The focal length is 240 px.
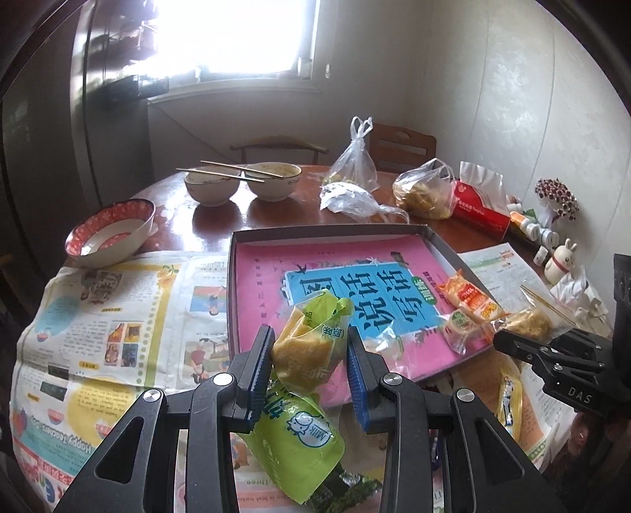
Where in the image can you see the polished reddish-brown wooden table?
[275, 213]

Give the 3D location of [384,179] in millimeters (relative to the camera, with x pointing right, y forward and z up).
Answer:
(218, 663, 269)

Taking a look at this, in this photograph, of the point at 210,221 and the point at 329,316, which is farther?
the point at 210,221

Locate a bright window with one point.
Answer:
(236, 35)

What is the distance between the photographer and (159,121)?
884mm

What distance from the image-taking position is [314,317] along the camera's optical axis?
0.366ft

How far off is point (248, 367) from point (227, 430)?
28 mm

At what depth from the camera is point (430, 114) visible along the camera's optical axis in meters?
1.057

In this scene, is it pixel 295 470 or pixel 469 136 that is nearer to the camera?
pixel 295 470

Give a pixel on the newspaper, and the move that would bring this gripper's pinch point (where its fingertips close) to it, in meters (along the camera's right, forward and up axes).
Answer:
(118, 315), offset (-0.219, 0.080, -0.017)

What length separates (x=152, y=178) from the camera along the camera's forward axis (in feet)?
3.360

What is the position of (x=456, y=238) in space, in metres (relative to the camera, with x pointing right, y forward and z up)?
(0.295, 0.430, 0.064)

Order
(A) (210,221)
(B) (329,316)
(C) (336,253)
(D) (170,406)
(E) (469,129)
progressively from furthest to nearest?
(E) (469,129)
(A) (210,221)
(C) (336,253)
(B) (329,316)
(D) (170,406)

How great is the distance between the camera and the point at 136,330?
20.3 centimetres

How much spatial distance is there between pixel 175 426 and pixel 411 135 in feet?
4.608

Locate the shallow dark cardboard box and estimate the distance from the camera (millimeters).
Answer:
[331,231], 333 millimeters

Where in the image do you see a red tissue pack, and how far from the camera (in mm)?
[480,208], 460 mm

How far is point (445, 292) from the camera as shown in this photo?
26.7 cm

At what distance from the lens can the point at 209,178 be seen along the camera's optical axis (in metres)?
0.418

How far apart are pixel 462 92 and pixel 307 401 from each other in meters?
1.403

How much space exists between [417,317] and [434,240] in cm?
15.9

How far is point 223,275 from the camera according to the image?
28.7cm

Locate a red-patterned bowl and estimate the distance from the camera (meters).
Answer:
(112, 233), 0.322 meters
